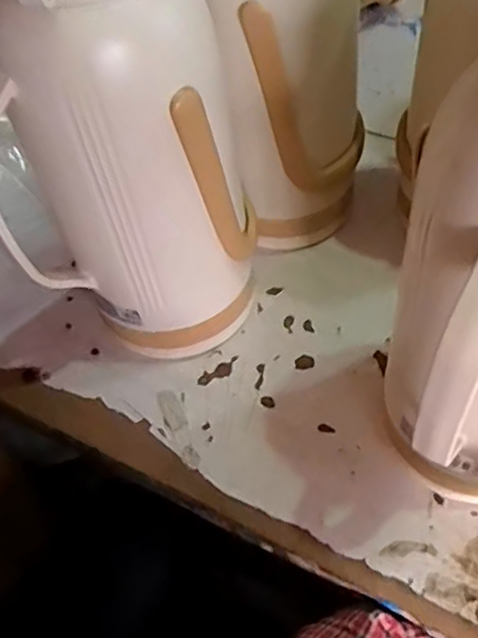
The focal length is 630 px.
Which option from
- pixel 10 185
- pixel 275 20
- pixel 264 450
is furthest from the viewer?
pixel 10 185

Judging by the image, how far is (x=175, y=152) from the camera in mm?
439

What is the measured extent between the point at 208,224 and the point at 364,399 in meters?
0.217

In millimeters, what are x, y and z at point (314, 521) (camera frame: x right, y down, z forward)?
(64, 168, 523)

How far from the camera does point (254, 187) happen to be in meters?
0.597

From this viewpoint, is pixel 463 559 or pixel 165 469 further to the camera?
pixel 165 469

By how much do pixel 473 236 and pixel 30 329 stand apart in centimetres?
50.4

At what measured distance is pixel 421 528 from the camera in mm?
506

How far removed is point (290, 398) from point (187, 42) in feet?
1.050

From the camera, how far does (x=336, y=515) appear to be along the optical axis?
52.2 cm

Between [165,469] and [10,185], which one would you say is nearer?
[165,469]

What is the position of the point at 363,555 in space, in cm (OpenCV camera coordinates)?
(10.0, 18.8, 50.0)

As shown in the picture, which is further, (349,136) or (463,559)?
(349,136)

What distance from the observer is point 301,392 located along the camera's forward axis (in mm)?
597

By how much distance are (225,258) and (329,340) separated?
0.149 metres

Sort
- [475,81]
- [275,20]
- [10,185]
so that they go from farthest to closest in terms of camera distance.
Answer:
[10,185]
[275,20]
[475,81]

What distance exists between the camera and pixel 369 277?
25.96 inches

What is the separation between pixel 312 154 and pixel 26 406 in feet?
1.205

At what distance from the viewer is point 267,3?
0.476 metres

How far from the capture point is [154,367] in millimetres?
634

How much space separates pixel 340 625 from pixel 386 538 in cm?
7.8

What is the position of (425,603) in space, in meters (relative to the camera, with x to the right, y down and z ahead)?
(0.144, 0.219, 0.477)

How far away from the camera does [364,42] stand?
35.46 inches
